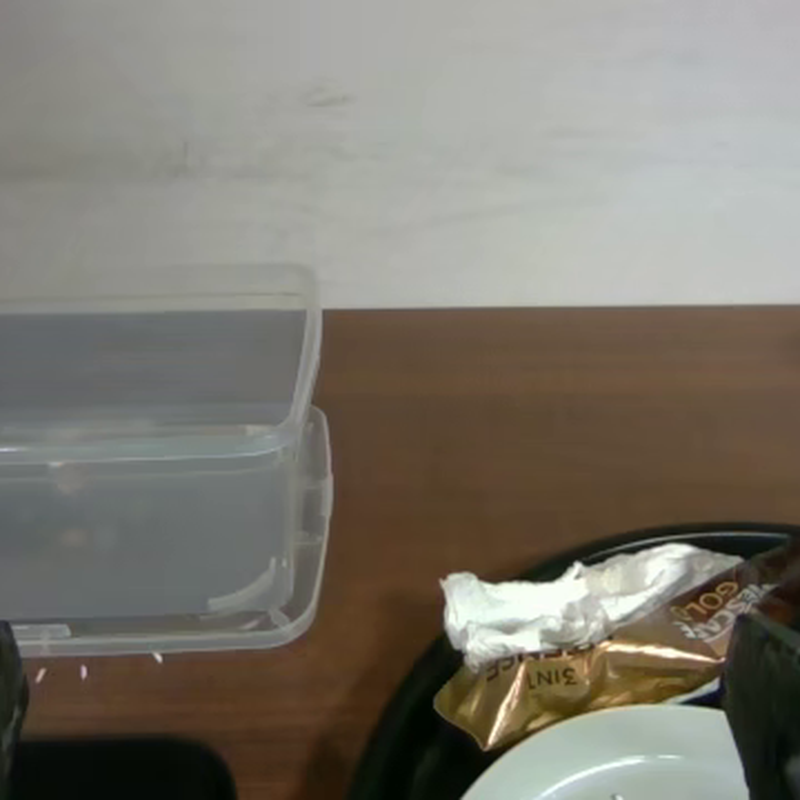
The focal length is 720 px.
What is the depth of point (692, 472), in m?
0.417
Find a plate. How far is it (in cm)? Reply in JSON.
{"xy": [636, 752], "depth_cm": 25.1}
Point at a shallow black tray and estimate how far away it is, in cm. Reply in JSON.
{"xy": [425, 763], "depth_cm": 25.2}
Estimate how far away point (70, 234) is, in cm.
59.6
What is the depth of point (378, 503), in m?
0.397
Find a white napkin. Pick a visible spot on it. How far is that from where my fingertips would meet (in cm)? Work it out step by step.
Where the fingertips would meet: at (372, 656), depth ≈ 9.5 cm
White napkin: at (507, 618), depth ≈ 27.5 cm
Ahead = object depth - fingertip depth = 27.5 - 9.5 = 18.0 cm
Right of the fingertips ≈ 5.0 cm
Down from the fingertips ≈ 4.9 cm
Straight-line distance = √(ahead² + right² + down²) = √(18.0² + 5.0² + 4.9²) = 19.3 cm
